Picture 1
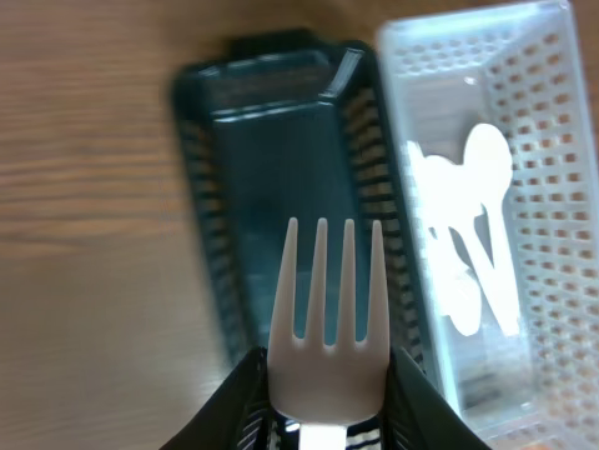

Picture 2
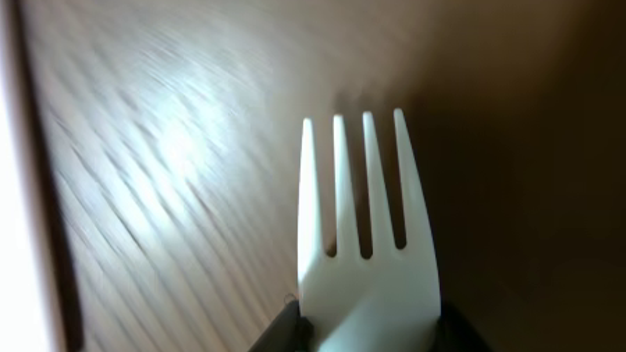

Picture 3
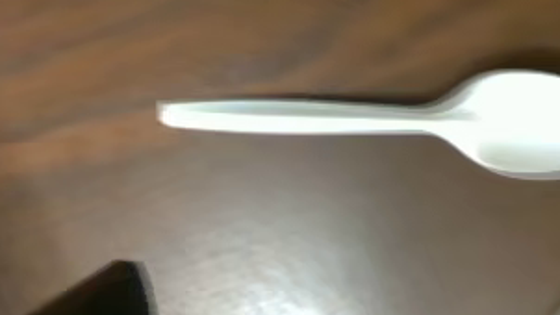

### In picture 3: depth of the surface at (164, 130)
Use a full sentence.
Measured from the camera, the surface at (164, 130) is 0.237 m away.

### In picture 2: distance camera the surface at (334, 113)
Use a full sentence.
The distance between the camera and the surface at (334, 113) comes out to 0.087 m.

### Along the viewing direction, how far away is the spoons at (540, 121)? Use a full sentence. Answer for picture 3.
The estimated depth of the spoons at (540, 121) from the camera is 0.216 m.

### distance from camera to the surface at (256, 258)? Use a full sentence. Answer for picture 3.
The range from the camera to the surface at (256, 258) is 0.246 m.

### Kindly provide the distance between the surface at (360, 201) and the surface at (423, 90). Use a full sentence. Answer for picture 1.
The straight-line distance between the surface at (360, 201) and the surface at (423, 90) is 0.108 m.

